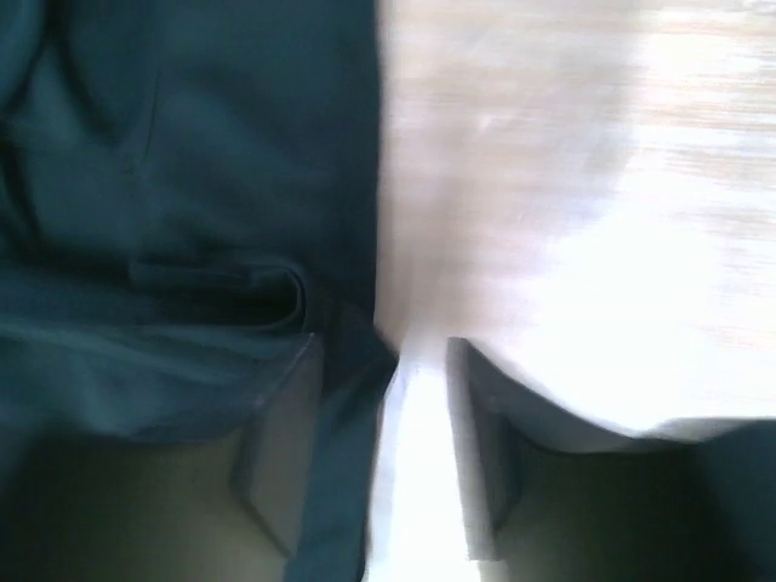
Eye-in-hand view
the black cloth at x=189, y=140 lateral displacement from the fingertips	Left: 7.5 centimeters.
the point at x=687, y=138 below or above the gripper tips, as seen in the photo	Above.
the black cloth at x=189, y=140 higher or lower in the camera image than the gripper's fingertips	Higher.
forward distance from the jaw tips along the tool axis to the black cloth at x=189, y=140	7.9 centimeters.
